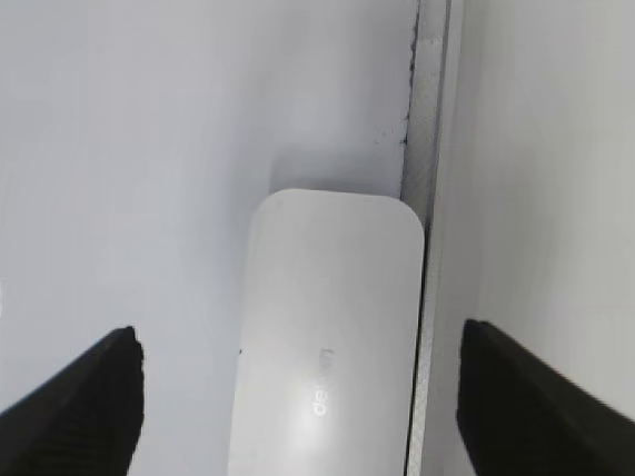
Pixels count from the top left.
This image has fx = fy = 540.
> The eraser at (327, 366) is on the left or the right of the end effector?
right
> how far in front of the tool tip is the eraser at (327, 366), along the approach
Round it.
about 7cm
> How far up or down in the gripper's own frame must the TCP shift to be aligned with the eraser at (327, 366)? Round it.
down: 6cm
